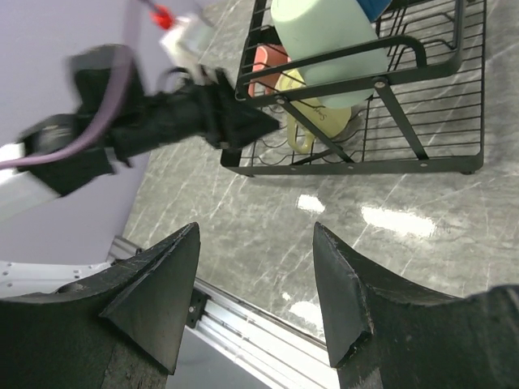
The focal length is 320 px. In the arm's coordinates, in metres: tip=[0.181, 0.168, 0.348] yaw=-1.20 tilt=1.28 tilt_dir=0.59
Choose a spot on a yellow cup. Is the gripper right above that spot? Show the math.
Yellow cup: pixel (330, 121)
Going straight down, the gripper lands at: (419, 278)
Gap right in the image ≈ -0.080 m
Gap up in the image ≈ 0.231 m
Image right, in the arm's axes = (cos(yaw), sin(yaw)) = (cos(-1.20), sin(-1.20)) = (0.362, -0.932)
Image up, in the arm's axes = (-sin(yaw), cos(yaw)) = (0.932, 0.362)
Move = gap right × image right + gap up × image up = -0.080 × (0.362, -0.932) + 0.231 × (0.932, 0.362) = (0.186, 0.158) m
Goal = tip + move = (0.181, 0.168) + (0.186, 0.158) = (0.367, 0.326) m
Distance to move = √(0.186² + 0.158²) = 0.244 m
Lined up (within 0.02 m)? 0.244 ≥ 0.02, so no
